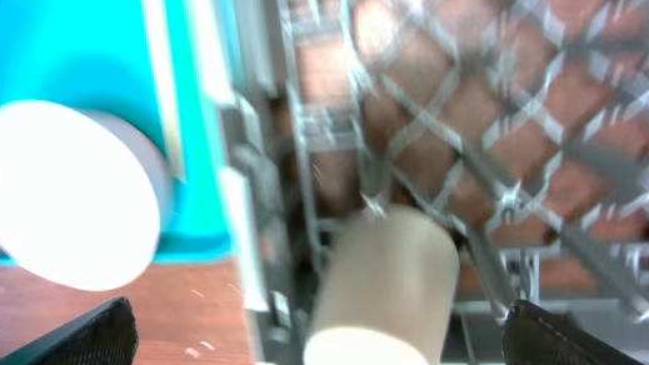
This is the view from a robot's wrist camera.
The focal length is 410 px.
Is the spot at pixel x=582, y=183 farther from the camera than the spot at pixel x=259, y=284, or is it the other way around? Format: JSON
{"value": "spot at pixel x=582, y=183"}
depth check: the spot at pixel x=31, y=168 vs the spot at pixel x=216, y=56, which is farther
Format: JSON
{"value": "spot at pixel x=31, y=168"}
is the camera less than 100 millimetres away from the spot at pixel x=379, y=338
Format: JSON
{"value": false}
Length of the straight line joining the spot at pixel x=216, y=56 and the spot at pixel x=40, y=268? I need it in mm. Format: JSON
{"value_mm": 217}
Find the depth of the spot at pixel x=40, y=268. I need it in mm. Format: JSON
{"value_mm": 269}
i need the depth for the spot at pixel x=230, y=259
I need it in mm. Format: JSON
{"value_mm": 299}
How far is the spot at pixel x=379, y=338 located from the spot at pixel x=582, y=183? I need it in mm. Format: JSON
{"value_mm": 157}
What's the distance between the spot at pixel x=259, y=284 and the spot at pixel x=230, y=259? I need it in mm. Format: JSON
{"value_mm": 125}
